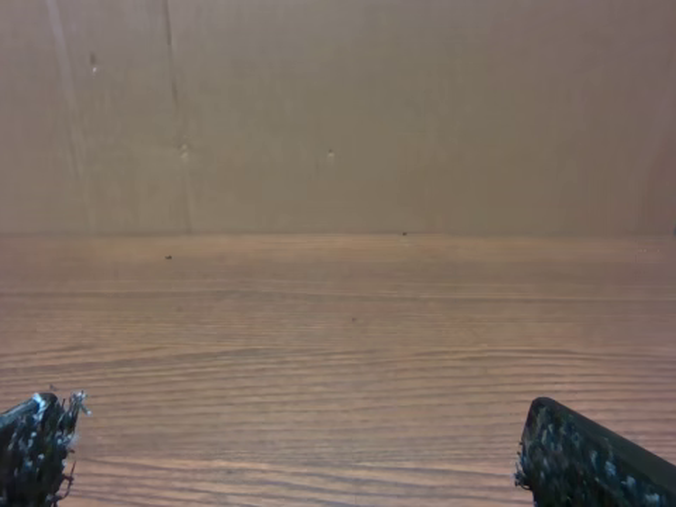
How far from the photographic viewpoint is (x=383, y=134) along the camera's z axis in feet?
1.91

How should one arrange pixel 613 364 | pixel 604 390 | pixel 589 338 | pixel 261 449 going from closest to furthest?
pixel 261 449
pixel 604 390
pixel 613 364
pixel 589 338

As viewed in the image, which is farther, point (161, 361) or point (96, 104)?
point (96, 104)

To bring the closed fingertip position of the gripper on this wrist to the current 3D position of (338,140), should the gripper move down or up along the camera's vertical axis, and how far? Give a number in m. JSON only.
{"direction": "up", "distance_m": 0.179}

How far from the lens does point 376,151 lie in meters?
0.59

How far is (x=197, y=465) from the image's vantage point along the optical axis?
0.29 m

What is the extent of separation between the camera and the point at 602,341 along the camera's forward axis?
424 millimetres

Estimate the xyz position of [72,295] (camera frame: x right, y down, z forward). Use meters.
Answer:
(-0.291, 0.046, 0.478)

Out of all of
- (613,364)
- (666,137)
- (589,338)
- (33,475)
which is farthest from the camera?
(666,137)

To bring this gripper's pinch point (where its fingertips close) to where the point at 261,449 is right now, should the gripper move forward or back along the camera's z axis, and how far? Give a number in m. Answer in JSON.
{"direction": "forward", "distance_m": 0.211}

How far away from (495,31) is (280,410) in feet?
1.55

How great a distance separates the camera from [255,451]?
305mm

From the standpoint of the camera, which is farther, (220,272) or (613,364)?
(220,272)

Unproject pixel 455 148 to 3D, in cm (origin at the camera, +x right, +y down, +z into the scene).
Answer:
(14.8, -13.3, 59.2)

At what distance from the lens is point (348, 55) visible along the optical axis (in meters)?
0.54

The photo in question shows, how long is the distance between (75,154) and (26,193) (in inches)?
3.90

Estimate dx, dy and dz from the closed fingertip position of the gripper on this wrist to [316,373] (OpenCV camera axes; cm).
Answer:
(-1.1, 6.5, 28.2)

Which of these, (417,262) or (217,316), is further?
(417,262)

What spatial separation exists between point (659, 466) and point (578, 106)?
1.961ft

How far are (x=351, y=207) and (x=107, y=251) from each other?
1.069ft

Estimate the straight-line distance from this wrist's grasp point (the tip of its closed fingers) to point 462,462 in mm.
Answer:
249

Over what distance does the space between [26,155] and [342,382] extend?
0.53m

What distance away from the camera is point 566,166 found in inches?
23.85

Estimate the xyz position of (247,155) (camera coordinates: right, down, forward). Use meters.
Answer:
(-0.119, -0.127, 0.588)

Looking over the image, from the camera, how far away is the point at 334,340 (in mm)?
416

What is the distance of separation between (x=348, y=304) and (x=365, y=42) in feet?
1.00

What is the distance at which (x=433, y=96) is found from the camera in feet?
1.85
